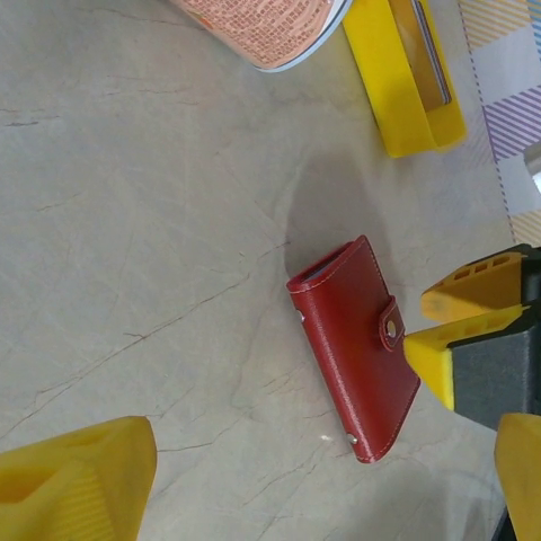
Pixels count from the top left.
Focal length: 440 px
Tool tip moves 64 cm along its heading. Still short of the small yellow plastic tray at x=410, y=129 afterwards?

No

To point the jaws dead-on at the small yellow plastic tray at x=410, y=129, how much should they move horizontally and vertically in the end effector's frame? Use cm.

6.6 cm to the right, then 2.4 cm up

